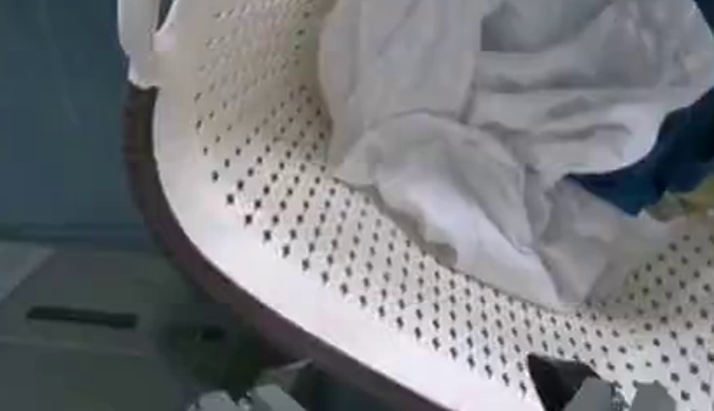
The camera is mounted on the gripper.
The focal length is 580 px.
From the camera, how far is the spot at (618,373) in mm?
319 mm, roughly.

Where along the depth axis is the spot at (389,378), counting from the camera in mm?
Its depth is about 250 mm.

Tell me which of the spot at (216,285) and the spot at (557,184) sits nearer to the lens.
That's the spot at (216,285).

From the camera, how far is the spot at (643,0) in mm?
Its depth is about 254 mm.

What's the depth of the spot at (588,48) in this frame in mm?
It's 261 mm away.

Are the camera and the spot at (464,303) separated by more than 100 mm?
Yes

